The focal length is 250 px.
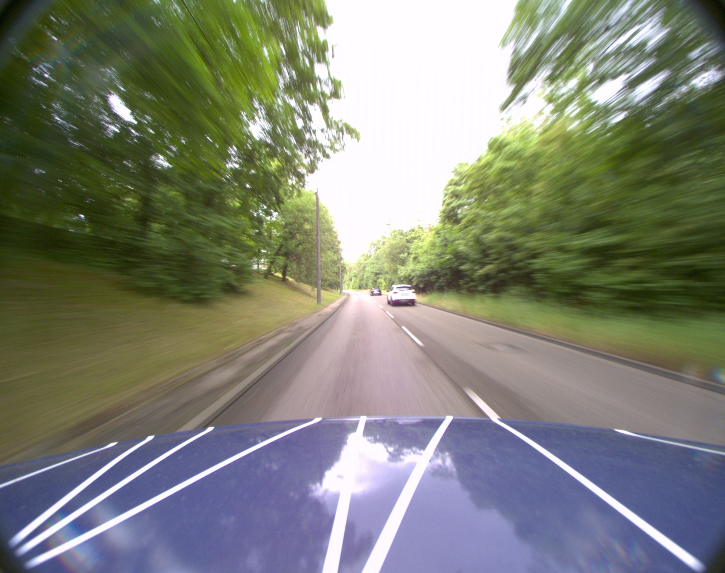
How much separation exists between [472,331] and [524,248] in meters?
4.15

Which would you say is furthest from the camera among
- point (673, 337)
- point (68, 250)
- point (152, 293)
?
point (68, 250)

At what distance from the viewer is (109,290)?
22.4 ft

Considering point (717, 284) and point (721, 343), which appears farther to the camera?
point (717, 284)

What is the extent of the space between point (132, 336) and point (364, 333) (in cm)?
630

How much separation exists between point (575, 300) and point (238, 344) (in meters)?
9.97

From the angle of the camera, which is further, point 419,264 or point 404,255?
point 404,255

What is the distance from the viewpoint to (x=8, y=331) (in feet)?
13.5

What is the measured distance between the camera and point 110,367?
14.1 feet

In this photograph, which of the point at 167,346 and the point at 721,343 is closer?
the point at 721,343

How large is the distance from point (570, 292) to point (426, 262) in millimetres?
15067

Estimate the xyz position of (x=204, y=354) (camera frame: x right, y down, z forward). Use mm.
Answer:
(-3559, 1444, 5677)

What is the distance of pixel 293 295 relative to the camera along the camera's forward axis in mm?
20087

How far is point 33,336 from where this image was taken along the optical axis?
4241 mm

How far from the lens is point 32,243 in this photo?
301 inches

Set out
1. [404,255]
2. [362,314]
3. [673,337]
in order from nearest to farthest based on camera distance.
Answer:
1. [673,337]
2. [362,314]
3. [404,255]

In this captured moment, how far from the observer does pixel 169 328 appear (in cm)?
651

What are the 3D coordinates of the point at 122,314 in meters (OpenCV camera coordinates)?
(-5.75, 0.60, 6.06)

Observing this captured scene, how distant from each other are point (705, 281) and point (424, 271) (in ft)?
58.1

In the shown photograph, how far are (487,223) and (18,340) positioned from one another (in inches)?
608

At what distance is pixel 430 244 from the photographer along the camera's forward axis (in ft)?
79.9

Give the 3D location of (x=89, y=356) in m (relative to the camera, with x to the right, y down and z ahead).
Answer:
(-4.74, 1.17, 4.41)

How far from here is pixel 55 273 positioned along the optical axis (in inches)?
254
